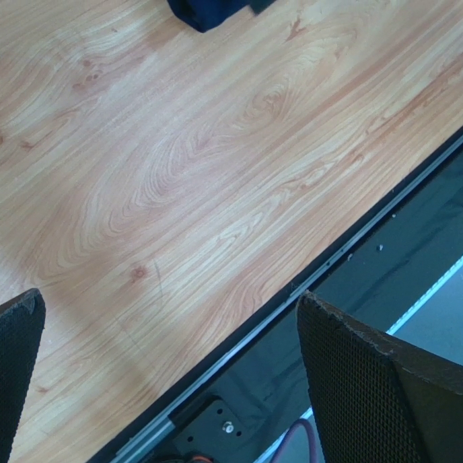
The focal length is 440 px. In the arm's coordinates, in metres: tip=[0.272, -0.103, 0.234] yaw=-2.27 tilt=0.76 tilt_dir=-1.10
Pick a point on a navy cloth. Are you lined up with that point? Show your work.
Navy cloth: pixel (202, 21)
Spot straight below the gripper: (74, 218)
Error right in the image ~ 0.106 m
Error up in the image ~ 0.161 m
Image right, in the arm's axes = (cos(yaw), sin(yaw)) = (cos(-2.27), sin(-2.27)) = (-0.644, -0.765)
Image up, in the arm's axes = (-sin(yaw), cos(yaw)) = (0.765, -0.644)
Move = error right * image right + error up * image up = 0.106 * (-0.644, -0.765) + 0.161 * (0.765, -0.644) = (0.055, -0.185) m
New position = tip + move = (0.272, -0.103) + (0.055, -0.185) = (0.327, -0.288) m
Length of the move = sqrt(0.055**2 + (-0.185)**2) = 0.193 m
Lined up (within 0.02 m)? 0.193 >= 0.02, so no
